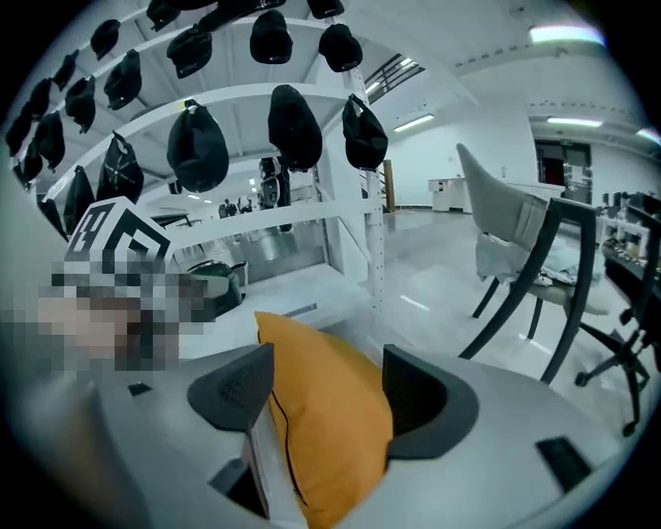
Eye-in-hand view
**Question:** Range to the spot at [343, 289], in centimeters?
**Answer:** 80.6 centimeters

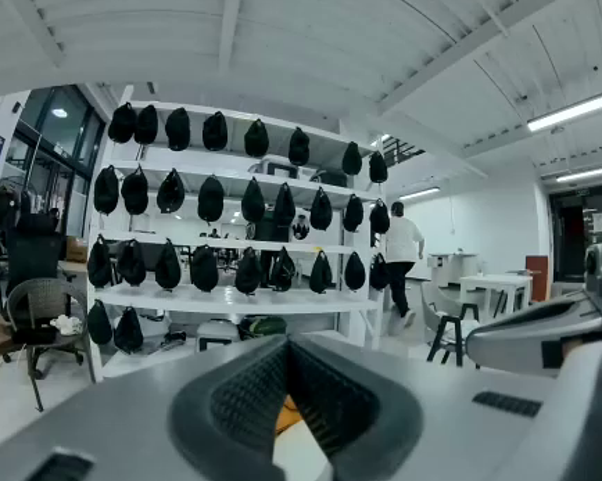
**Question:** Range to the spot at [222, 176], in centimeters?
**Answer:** 115.3 centimeters

